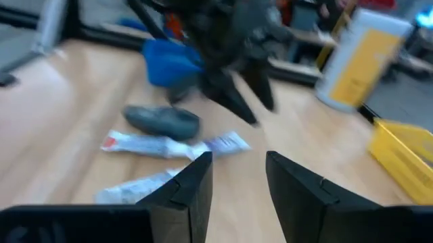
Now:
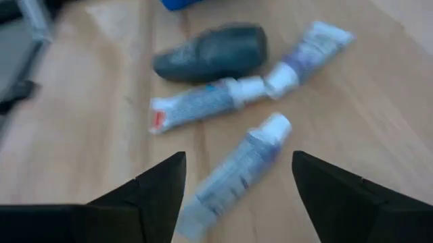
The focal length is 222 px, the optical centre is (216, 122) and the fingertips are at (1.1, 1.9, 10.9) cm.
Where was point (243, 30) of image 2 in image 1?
[189, 117]
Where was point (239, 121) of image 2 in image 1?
[164, 163]
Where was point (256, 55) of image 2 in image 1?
[191, 132]
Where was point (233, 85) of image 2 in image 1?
[170, 142]
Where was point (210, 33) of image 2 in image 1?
[171, 109]
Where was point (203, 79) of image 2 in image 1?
[153, 132]
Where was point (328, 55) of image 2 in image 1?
[232, 150]
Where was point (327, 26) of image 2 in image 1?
[238, 137]
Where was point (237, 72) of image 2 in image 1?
[176, 136]
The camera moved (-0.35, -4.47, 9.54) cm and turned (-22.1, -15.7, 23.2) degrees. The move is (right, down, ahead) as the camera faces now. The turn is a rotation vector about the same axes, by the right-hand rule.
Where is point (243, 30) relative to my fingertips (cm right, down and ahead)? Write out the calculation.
Match in image 1: (189, 117)
Lens distortion: small, but the parallax is too slight for a reliable depth
Depth ≈ 18.0 cm
Right of the camera = (x - centre x) · depth / focal length = (243 - 216) · 18.0 / 222 = 2.2 cm
Down from the camera = (y - centre y) · depth / focal length = (30 - 122) · 18.0 / 222 = -7.5 cm
Offset = (right, down, depth) - fingertips = (2.2, -7.5, 18.0) - (1.1, 1.9, 10.9) = (1.1, -9.4, 7.1) cm
If I closed now, would that point be between the fingertips? no
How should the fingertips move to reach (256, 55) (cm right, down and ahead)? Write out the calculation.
Match in image 1: (191, 132)
Lens distortion: small
With the camera's turn undone = (191, 132) rotated by (22.1, 15.7, -23.2) degrees = (240, 42)
Disparity in x = 240 - 256 = -16 px
Pixels from centre = 240 - 216 = 24 px
Depth = (focal length · move right - pixels from centre · move ahead) / disparity = (222 · (-0.35) - 24 · 9.54) / (-16) = (-77.7 - 228.96) / (-16) = -306.66 / (-16) = 19.2 cm
Right of the camera = (x - centre x) · depth / focal length = (256 - 216) · 19.2 / 222 = 3.5 cm
Down from the camera = (y - centre y) · depth / focal length = (55 - 122) · 19.2 / 222 = -5.8 cm
Offset = (right, down, depth) - fingertips = (3.5, -5.8, 19.2) - (1.1, 1.9, 10.9) = (2.4, -7.7, 8.3) cm
If I closed now, would that point be between the fingertips? no
